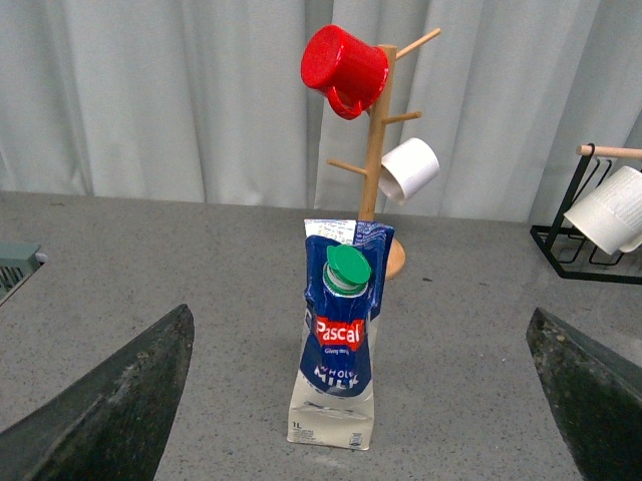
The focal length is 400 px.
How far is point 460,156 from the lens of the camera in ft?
2.20

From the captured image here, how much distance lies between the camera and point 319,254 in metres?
0.27

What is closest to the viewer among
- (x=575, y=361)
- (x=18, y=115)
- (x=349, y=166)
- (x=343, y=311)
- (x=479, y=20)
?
(x=575, y=361)

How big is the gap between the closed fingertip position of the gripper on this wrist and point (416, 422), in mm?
328

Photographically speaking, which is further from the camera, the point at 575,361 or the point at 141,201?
the point at 141,201

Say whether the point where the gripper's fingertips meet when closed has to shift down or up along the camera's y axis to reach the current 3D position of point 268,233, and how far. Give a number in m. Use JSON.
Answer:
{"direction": "up", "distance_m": 0.042}

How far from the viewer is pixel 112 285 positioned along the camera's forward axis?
52.3 centimetres

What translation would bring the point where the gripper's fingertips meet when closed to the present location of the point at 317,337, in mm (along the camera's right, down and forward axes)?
(-11, 38, 160)

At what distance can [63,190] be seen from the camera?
2.352 feet

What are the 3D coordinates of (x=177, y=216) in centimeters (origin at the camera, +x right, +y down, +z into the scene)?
(-24.2, -5.1, 67.3)

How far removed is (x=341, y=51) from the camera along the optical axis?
1.288ft

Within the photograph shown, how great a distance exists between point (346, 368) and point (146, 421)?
0.658ft

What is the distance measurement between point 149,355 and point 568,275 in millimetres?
654

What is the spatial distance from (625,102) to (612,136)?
0.05 m

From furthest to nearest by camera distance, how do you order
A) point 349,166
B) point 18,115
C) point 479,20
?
point 18,115, point 479,20, point 349,166

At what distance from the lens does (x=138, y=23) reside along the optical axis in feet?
1.84

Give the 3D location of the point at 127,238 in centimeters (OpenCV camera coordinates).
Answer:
(-29.6, -1.3, 61.2)

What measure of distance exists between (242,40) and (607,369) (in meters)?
0.62

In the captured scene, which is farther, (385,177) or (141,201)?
(141,201)

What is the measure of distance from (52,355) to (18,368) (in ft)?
0.10

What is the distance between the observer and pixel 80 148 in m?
0.68

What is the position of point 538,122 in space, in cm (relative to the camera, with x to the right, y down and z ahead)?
(34.2, -19.6, 62.5)

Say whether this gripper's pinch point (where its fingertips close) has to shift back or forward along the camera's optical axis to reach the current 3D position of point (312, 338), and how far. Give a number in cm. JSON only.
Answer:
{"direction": "forward", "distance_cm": 17.0}

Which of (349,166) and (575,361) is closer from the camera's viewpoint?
(575,361)

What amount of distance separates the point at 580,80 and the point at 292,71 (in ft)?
1.44

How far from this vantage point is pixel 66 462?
2.27 inches

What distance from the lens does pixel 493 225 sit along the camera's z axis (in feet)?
2.33
